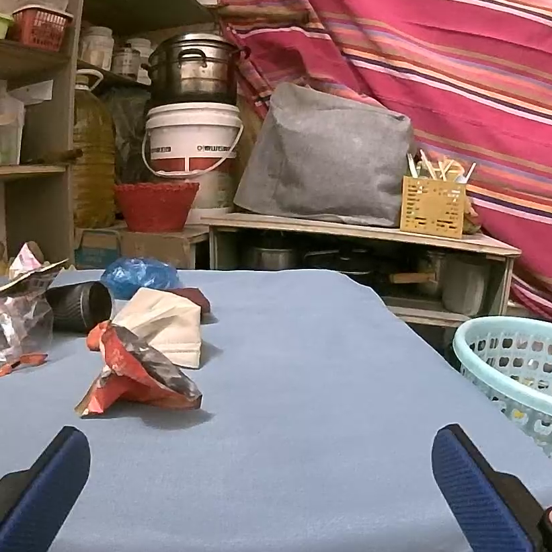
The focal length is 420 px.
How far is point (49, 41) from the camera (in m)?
0.754
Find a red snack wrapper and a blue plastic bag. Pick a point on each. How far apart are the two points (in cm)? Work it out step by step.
Red snack wrapper: at (139, 373), depth ≈ 24.6 cm
Blue plastic bag: at (131, 273), depth ≈ 54.3 cm
Difference across the image ≈ 13.4 cm
Depth difference = 54.3 − 24.6 = 29.7 cm
Distance = √(difference across the image² + depth difference²) = √(13.4² + 29.7²) = 32.6 cm
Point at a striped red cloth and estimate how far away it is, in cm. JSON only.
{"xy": [516, 21], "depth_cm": 87.2}
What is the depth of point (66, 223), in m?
0.968
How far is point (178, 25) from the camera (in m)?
1.242
